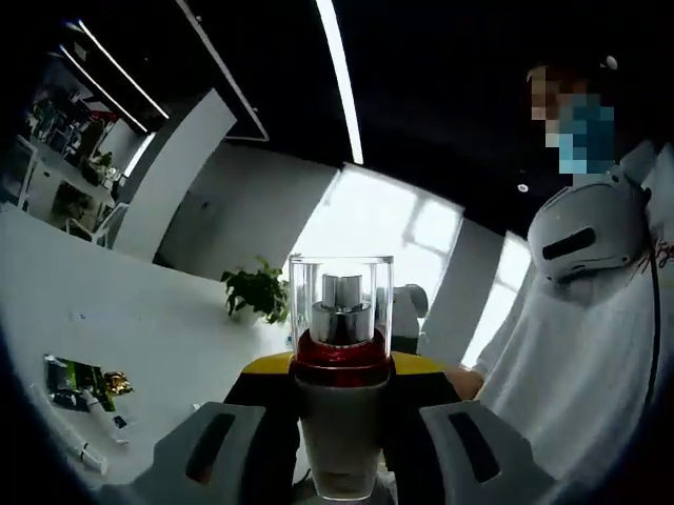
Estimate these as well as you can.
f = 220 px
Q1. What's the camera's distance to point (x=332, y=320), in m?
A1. approx. 0.081 m

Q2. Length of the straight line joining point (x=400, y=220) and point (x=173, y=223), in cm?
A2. approx. 360.6 cm

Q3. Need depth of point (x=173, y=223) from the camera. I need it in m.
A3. approx. 2.983 m

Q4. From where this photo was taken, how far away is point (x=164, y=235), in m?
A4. approx. 2.927 m

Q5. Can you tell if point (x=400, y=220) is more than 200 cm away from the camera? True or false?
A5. true

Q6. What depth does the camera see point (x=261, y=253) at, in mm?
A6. approx. 2718 mm

